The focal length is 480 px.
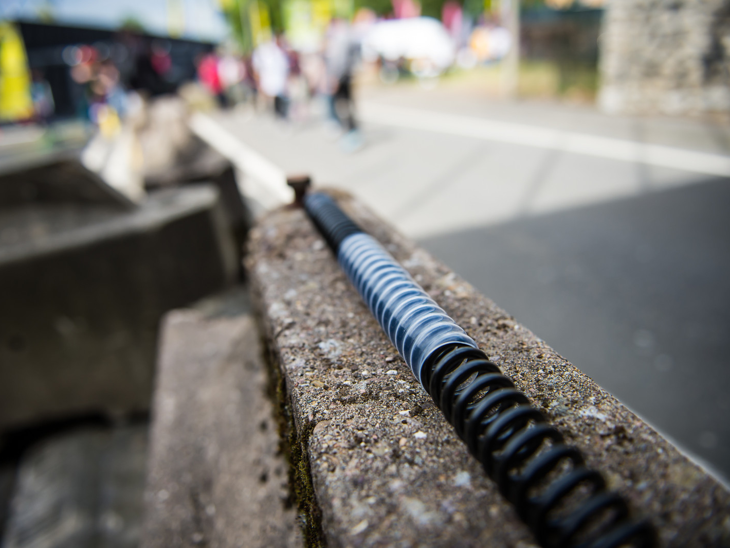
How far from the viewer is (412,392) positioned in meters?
1.12

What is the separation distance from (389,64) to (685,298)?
25.6 m

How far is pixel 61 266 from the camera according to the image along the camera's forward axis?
2.81 meters

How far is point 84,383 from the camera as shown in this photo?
10.3ft

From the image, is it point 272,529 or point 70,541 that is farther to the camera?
point 70,541

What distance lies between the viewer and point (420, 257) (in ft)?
5.61

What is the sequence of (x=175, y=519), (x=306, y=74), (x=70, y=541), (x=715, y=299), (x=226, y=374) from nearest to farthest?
(x=175, y=519) → (x=226, y=374) → (x=70, y=541) → (x=715, y=299) → (x=306, y=74)

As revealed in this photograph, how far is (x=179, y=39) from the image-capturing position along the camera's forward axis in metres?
32.2

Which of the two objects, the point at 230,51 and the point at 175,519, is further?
the point at 230,51

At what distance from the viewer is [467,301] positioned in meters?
1.43

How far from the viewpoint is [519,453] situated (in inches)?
34.6

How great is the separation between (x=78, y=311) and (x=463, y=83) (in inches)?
769

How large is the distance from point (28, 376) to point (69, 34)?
26.1m

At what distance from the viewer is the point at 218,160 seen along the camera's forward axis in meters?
4.14

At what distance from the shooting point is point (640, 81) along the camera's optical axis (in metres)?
9.78

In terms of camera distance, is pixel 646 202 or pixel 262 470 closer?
pixel 262 470

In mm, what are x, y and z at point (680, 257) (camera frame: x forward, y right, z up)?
(4139, 2646, 137)

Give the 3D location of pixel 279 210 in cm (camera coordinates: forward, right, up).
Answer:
(216, -38, 29)

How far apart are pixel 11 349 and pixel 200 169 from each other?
6.09 ft

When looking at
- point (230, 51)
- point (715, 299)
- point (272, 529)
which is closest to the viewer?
point (272, 529)

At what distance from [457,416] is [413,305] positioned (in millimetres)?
347

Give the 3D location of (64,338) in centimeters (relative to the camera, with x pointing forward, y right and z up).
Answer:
(296, -188, -40)

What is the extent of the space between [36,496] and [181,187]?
2.24 meters
